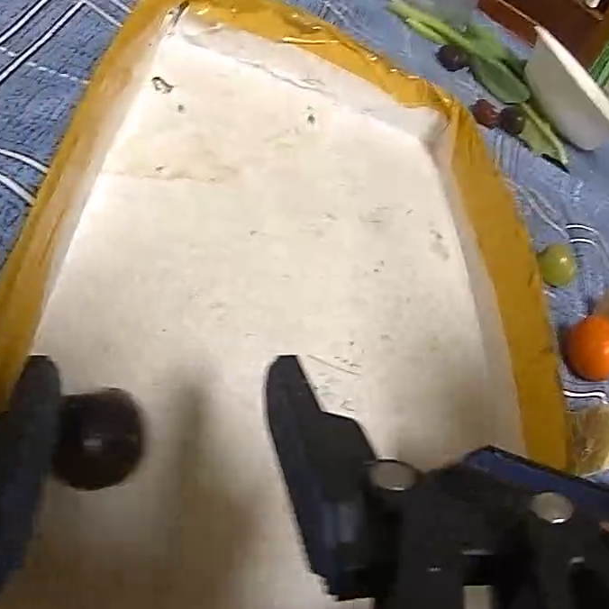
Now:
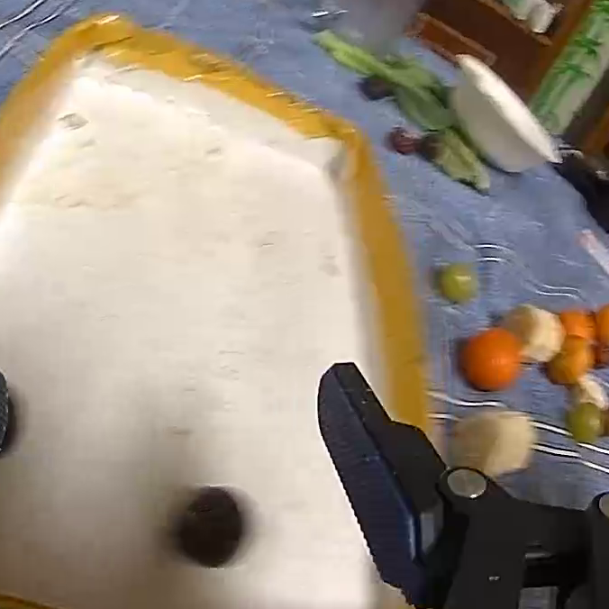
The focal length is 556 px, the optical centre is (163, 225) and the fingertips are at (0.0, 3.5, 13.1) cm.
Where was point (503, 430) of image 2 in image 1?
out of view
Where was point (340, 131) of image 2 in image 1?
[437, 101]
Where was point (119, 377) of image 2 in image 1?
[236, 374]
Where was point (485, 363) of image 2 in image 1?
[591, 351]
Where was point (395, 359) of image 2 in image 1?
[525, 348]
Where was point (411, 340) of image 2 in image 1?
[539, 328]
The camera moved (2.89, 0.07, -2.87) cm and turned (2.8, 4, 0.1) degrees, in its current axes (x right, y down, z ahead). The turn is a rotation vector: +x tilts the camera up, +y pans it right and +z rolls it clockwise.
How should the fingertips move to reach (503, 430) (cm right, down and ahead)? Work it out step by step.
Same point in image 1: out of view, so can't triangulate
Estimated depth ~ 20.5 cm
Right of the camera ~ 15.4 cm
Down from the camera ~ 9.3 cm
From the fingertips = (right, down, depth) - fingertips = (15.4, 9.3, 20.5) - (0.0, 3.5, 13.1) = (15.4, 5.8, 7.4) cm
Between the fingers? no
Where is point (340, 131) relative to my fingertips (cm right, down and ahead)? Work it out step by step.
Same point in image 1: (437, 101)
Lens distortion: too large to triangulate
Estimated depth ~ 33.3 cm
Right of the camera ~ 11.1 cm
Down from the camera ~ -5.9 cm
From the fingertips = (right, down, depth) - fingertips = (11.1, -5.9, 33.3) - (0.0, 3.5, 13.1) = (11.1, -9.4, 20.2) cm
Between the fingers? no
